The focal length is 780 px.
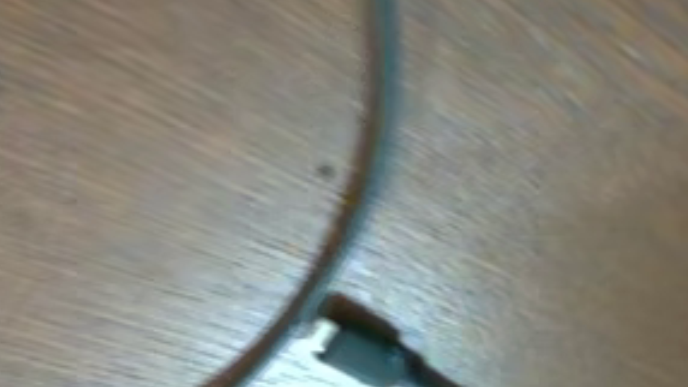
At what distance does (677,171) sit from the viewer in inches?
7.49

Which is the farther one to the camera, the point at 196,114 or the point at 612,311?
the point at 612,311

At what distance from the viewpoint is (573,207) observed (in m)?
0.190

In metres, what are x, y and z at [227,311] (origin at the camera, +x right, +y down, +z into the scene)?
(-0.028, 0.028, 0.187)

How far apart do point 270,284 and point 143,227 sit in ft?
0.108

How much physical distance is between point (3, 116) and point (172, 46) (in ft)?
0.115

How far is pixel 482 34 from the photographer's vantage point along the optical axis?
163mm

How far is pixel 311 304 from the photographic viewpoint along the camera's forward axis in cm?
19.0

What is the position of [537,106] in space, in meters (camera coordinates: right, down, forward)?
(0.043, -0.019, 0.174)

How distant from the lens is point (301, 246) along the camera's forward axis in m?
0.181

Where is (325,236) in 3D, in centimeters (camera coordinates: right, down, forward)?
(-0.4, 1.0, 18.1)

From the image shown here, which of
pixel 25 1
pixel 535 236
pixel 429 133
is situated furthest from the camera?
pixel 535 236

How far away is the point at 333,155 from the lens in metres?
0.171

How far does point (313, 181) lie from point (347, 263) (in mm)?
24

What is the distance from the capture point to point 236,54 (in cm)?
15.6

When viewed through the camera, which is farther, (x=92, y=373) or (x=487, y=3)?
(x=92, y=373)

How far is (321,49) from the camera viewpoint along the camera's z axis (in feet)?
0.520

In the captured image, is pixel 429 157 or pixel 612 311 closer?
pixel 429 157

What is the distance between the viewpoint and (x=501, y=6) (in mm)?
160

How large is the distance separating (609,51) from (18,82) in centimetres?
12.1

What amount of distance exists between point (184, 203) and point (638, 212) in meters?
0.112

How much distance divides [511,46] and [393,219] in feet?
0.154

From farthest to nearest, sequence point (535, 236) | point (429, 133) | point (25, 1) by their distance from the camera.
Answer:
1. point (535, 236)
2. point (429, 133)
3. point (25, 1)
